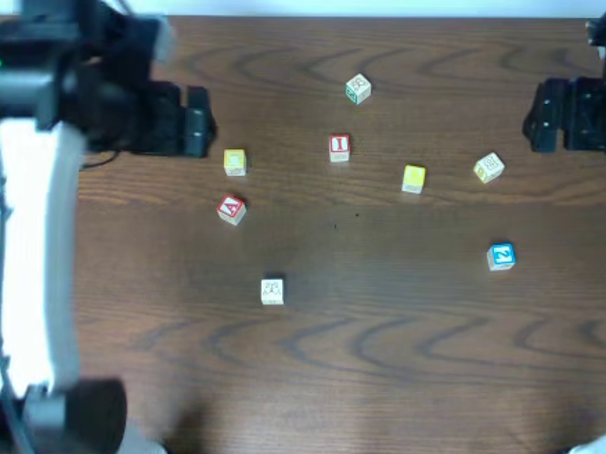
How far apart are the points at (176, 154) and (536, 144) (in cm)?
34.1
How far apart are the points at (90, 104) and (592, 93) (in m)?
0.43
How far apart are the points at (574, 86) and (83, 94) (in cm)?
41.5
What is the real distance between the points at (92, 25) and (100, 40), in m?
0.01
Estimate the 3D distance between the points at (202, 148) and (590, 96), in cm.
36.3
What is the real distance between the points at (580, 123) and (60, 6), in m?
0.44
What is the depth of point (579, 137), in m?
0.58
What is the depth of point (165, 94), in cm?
58.2
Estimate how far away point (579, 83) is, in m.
0.57
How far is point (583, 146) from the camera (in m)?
0.58
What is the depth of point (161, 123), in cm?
58.4
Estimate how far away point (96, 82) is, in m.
0.47
